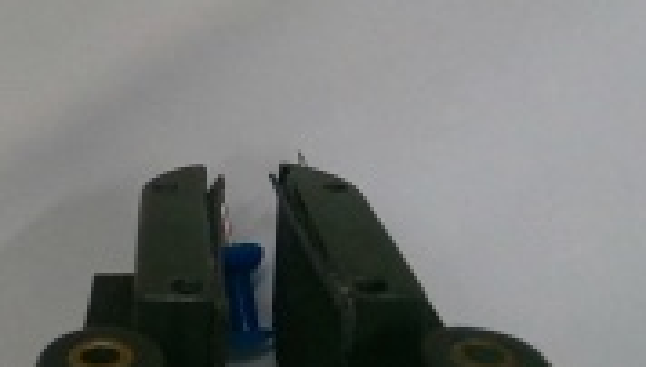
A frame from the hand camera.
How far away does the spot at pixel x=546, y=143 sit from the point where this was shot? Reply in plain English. Along the camera's viewing axis, the spot at pixel x=546, y=143 is 13.2 centimetres out.
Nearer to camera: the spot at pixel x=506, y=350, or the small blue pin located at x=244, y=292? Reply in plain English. Comparing the spot at pixel x=506, y=350 and the small blue pin located at x=244, y=292, the smaller distance from the camera belongs to the spot at pixel x=506, y=350.
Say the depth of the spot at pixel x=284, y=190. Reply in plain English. The camera sees the spot at pixel x=284, y=190 at a depth of 9.4 centimetres.
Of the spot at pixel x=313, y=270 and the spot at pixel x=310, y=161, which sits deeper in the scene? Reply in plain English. Of the spot at pixel x=313, y=270 and the spot at pixel x=310, y=161, the one farther from the camera is the spot at pixel x=310, y=161.
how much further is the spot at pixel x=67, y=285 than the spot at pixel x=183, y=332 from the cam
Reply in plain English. Taking the spot at pixel x=183, y=332 as the reference, the spot at pixel x=67, y=285 is farther away by 3.6 centimetres.
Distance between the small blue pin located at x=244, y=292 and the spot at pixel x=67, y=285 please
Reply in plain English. The actual distance between the small blue pin located at x=244, y=292 and the spot at pixel x=67, y=285 is close to 2.9 centimetres.
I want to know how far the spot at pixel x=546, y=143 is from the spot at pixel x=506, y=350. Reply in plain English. The distance from the spot at pixel x=546, y=143 to the spot at pixel x=506, y=350 is 6.4 centimetres.
